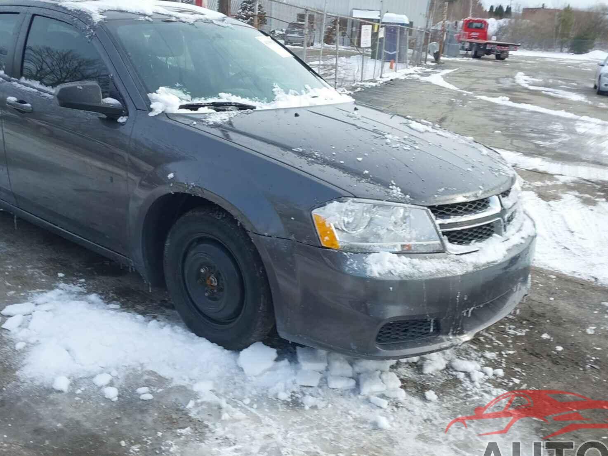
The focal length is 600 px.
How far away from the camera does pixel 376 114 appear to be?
13.3 feet

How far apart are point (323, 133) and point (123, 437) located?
183 centimetres

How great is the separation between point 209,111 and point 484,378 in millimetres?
2087

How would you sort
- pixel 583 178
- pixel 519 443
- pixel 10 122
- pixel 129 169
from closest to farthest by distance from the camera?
1. pixel 519 443
2. pixel 129 169
3. pixel 10 122
4. pixel 583 178

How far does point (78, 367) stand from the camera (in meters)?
2.99

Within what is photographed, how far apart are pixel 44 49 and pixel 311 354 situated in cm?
257

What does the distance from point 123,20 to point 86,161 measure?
0.93 meters

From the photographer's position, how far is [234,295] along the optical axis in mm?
3039

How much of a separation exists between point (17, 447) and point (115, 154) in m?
1.60

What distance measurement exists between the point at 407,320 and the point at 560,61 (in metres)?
47.3

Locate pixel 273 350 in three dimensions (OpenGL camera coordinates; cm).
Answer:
(-16, -65, -317)

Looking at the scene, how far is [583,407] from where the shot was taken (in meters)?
3.06

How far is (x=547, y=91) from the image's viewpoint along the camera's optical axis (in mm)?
19592

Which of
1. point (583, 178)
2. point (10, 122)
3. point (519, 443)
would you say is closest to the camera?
point (519, 443)

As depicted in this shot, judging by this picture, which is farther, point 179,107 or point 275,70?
point 275,70

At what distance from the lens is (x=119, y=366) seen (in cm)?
303

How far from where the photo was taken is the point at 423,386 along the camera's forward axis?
3101 mm

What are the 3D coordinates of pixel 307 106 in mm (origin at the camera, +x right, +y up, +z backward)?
(24, 773, -3847)

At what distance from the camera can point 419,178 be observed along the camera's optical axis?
2.95 meters

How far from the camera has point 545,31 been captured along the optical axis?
63.8 m

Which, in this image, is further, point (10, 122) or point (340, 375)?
point (10, 122)

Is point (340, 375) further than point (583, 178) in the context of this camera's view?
No

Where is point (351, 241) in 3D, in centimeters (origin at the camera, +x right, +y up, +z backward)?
(21, -6, -268)
